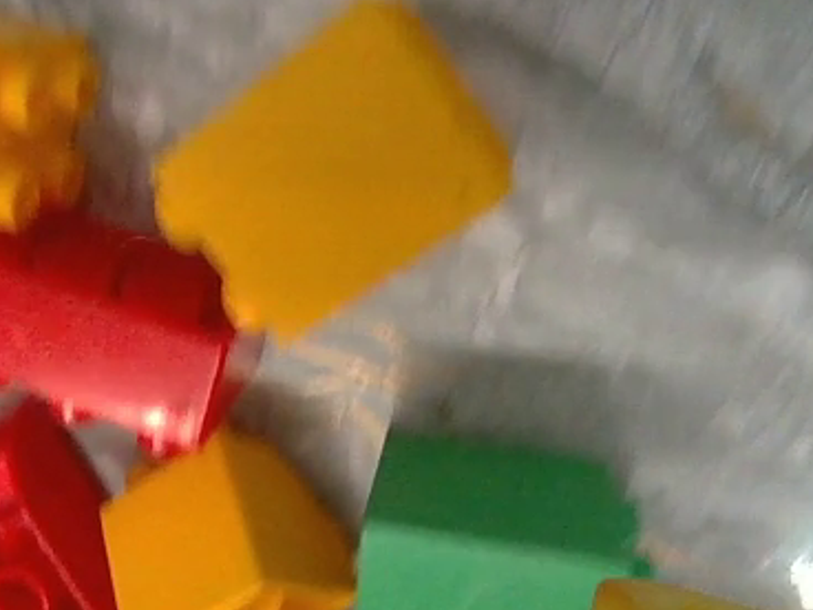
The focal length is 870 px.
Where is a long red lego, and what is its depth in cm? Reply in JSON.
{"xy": [80, 310], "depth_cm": 12.8}
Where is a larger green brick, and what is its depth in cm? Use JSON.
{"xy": [491, 542], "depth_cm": 12.4}
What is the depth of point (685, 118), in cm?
12.9
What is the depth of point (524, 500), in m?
0.135
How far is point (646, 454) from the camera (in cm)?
14.7
